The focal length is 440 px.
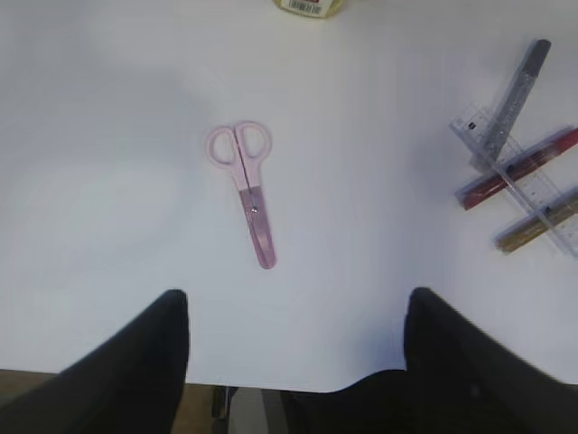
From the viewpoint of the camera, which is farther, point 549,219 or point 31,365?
point 549,219

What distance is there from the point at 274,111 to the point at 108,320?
21.6cm

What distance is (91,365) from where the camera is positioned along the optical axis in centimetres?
8.1

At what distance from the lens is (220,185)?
369 millimetres

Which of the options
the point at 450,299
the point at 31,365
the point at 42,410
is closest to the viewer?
the point at 42,410

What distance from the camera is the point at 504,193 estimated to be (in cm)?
40.0

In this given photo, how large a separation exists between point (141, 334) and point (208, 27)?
1.084 feet

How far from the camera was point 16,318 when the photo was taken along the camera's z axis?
349 mm

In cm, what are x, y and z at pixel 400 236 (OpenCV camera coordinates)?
(9.6, 3.0, 38.7)

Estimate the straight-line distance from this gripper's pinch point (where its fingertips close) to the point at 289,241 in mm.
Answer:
255

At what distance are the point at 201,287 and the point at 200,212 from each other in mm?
62

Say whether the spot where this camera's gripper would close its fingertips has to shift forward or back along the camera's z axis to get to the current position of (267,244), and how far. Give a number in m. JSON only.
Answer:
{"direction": "forward", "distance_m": 0.250}

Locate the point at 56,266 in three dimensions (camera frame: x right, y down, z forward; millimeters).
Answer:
(-184, 50, 353)

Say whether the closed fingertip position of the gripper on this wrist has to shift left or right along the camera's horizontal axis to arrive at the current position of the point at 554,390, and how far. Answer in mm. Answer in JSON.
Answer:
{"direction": "right", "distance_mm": 41}

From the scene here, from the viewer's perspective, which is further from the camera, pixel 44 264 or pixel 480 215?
pixel 480 215

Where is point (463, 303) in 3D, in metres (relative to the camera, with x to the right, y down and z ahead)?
(0.153, 0.089, 0.394)

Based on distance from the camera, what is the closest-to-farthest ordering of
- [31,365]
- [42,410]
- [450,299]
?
1. [42,410]
2. [31,365]
3. [450,299]

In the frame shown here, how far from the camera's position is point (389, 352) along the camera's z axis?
1.263 feet

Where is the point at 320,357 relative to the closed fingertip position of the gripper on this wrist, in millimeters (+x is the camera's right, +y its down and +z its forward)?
(23, 99, 257)

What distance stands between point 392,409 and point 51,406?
0.38m

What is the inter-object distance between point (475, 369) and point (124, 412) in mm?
63

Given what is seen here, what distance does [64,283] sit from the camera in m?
0.35

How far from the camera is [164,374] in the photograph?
10.0 centimetres

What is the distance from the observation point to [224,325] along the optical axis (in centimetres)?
36.8

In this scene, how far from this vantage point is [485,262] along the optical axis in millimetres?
397

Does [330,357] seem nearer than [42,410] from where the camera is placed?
No

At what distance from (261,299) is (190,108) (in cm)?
16.9
